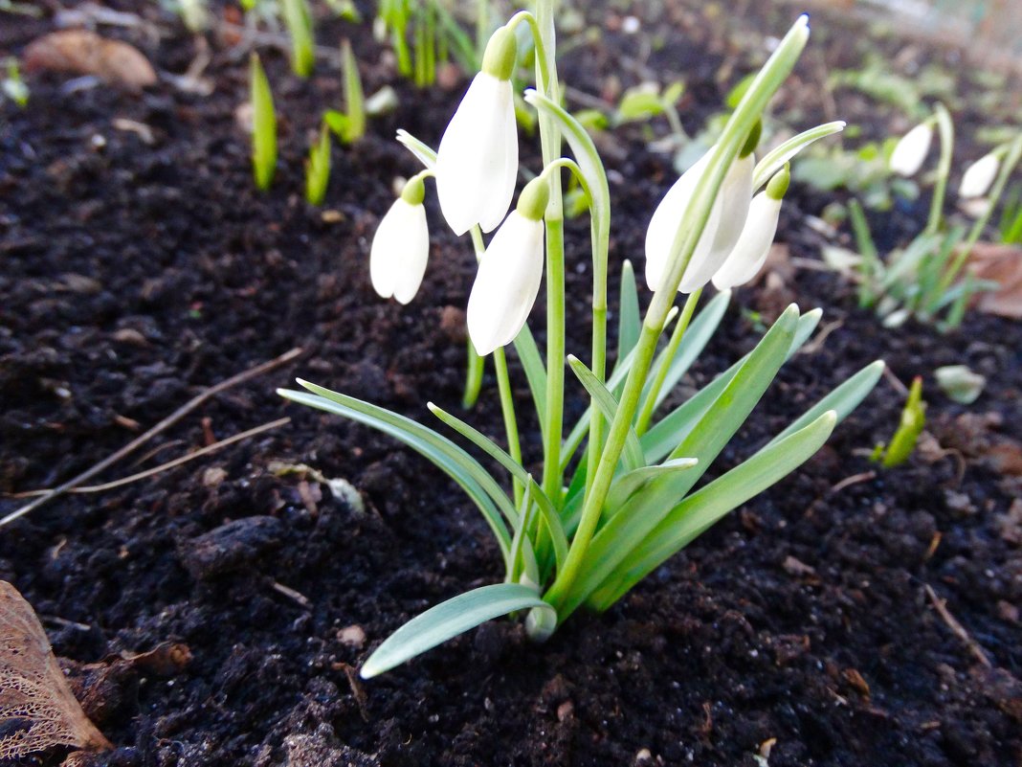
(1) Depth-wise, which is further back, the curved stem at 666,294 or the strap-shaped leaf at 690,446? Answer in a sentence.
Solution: I'd go with the strap-shaped leaf.
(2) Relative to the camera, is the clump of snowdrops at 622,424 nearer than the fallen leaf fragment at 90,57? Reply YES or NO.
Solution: YES
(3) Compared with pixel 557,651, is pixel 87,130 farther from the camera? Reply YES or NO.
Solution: YES
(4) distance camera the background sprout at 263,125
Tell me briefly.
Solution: 391 mm.
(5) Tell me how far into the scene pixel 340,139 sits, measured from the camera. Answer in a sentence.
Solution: Pixel 340,139 sits about 444 mm away.
